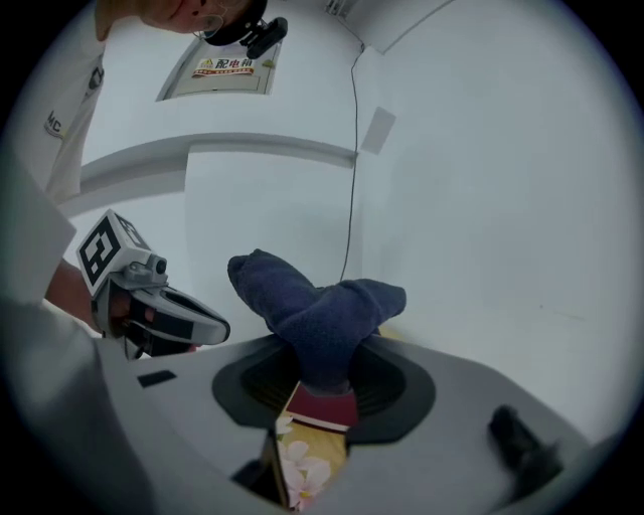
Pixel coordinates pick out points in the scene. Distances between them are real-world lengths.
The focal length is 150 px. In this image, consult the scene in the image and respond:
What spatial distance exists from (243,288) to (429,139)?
2.160 ft

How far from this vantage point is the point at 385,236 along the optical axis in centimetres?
62.0

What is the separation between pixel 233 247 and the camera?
19.64 inches

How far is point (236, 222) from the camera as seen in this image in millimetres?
492

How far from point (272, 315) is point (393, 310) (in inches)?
3.19

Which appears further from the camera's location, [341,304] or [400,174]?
[400,174]

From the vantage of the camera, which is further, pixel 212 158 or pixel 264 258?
pixel 212 158

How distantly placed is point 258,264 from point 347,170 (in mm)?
682

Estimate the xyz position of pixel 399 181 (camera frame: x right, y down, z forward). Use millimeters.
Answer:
(302, -298, 523)

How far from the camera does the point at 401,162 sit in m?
0.499

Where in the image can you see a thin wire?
(356,133)

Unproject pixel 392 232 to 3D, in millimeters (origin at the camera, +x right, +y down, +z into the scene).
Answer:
(286, -100, 585)

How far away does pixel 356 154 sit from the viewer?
588 millimetres

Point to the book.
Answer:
[322, 410]

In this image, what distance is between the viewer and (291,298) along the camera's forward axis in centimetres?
9.3

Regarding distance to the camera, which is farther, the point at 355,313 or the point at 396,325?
the point at 396,325

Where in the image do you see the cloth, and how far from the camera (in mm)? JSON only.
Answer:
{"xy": [317, 307], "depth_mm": 86}

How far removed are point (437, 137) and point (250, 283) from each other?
64.2 cm

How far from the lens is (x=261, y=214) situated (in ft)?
1.711

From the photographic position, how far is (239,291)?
0.107 metres

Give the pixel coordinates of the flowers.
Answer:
[303, 465]
